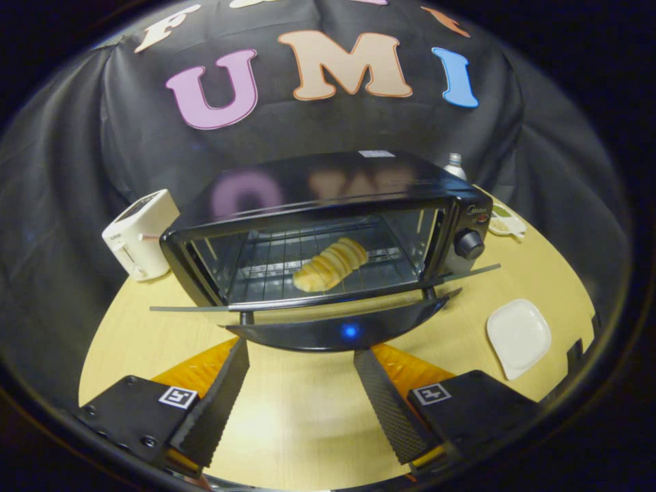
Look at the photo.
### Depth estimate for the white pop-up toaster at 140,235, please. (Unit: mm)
289 mm.

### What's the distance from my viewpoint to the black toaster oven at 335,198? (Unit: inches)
7.6 in.

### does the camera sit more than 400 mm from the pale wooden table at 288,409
No.

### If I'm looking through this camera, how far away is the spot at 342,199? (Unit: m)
0.189 m.

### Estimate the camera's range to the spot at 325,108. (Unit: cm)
50.8 cm.

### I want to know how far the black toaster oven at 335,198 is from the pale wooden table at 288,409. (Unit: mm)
270 mm.

